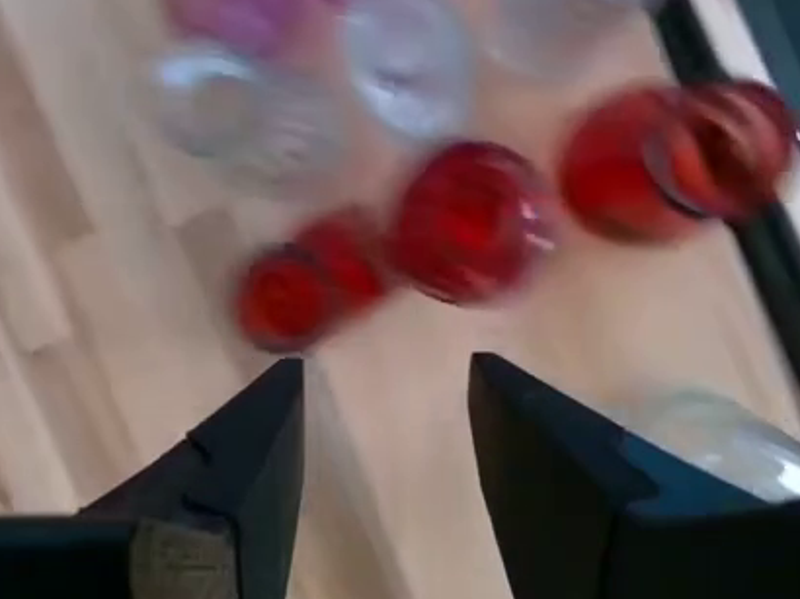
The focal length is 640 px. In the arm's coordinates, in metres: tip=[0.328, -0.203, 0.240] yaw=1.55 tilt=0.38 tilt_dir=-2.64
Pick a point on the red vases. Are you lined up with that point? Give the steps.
Red vases: pixel (475, 215)
Spot straight below the gripper: (431, 299)
Error right in the picture ≈ 0.016 m
Error up in the picture ≈ 0.032 m
Picture right, in the arm's axes = (cos(yaw), sin(yaw)) = (cos(1.55), sin(1.55)) = (0.021, 1.000)
Picture up, in the arm's axes = (-sin(yaw), cos(yaw)) = (-1.000, 0.021)
Move = error right × picture right + error up × picture up = 0.016 × (0.021, 1.000) + 0.032 × (-1.000, 0.021) = (-0.032, 0.017) m
Target = tip + move = (0.328, -0.203) + (-0.032, 0.017) = (0.296, -0.186) m
Distance to move = √((-0.032)² + 0.017²) = 0.036 m
Lined up (within 0.02 m)? 0.036 ≥ 0.02, so no
